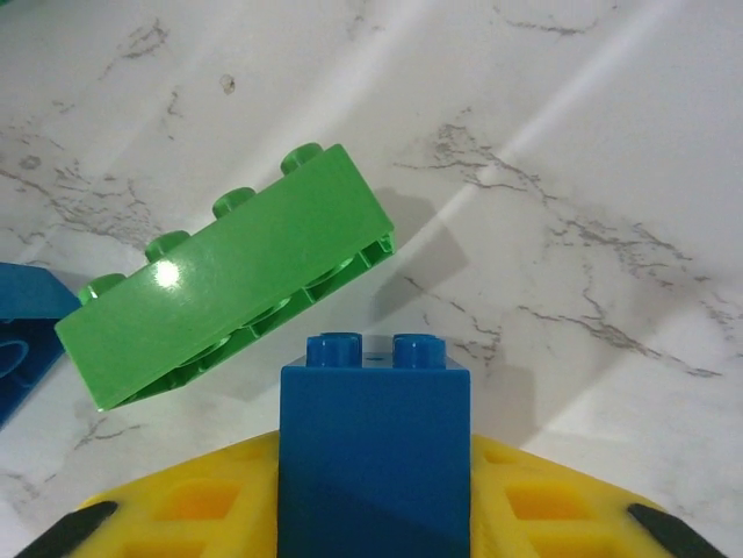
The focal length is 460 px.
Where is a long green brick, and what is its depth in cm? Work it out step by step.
Location: (226, 273)
Edges: (80, 370), (367, 187)
Size in pixels = √((367 - 80)² + (370 - 187)²) = 340 px
Physical size ≈ 6.2 cm
Distance = focal length · physical size / size in pixels = 460 · 6.2 / 340 = 8.4 cm
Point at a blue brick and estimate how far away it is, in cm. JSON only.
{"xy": [374, 436], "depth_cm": 7.6}
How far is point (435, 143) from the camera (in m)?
0.113
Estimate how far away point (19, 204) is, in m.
0.120
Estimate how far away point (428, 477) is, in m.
0.075
